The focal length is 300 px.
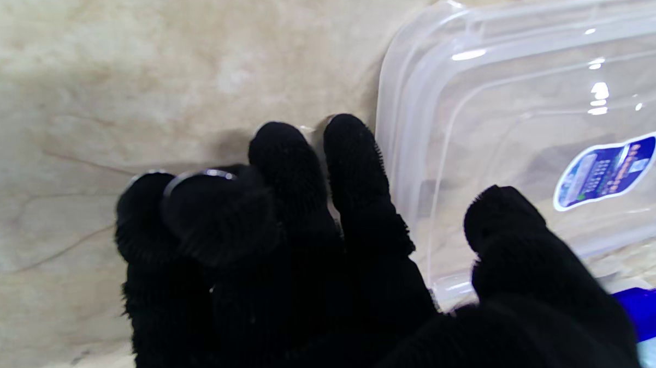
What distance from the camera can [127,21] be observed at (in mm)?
76

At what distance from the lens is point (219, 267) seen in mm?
73

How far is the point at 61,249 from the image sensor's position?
109 mm

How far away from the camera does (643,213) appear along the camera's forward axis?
0.639ft

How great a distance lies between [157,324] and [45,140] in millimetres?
64

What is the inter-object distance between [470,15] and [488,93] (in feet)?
0.104

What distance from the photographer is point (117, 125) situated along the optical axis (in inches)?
3.52

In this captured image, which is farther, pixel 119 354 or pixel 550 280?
pixel 119 354

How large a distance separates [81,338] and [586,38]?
0.251 m

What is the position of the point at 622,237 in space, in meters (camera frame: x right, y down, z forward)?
(0.203, 0.037, 0.205)

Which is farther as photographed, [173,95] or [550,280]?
[173,95]

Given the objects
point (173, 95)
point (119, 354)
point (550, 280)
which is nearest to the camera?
point (550, 280)

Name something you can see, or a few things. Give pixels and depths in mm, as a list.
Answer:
- lid (522, 120): 127 mm

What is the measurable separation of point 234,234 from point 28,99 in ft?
0.231

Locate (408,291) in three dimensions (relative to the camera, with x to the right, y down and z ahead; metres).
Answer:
(0.024, 0.033, 0.091)

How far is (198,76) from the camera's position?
0.286ft

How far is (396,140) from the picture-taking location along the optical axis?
117 millimetres

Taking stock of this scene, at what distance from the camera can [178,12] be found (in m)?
0.078
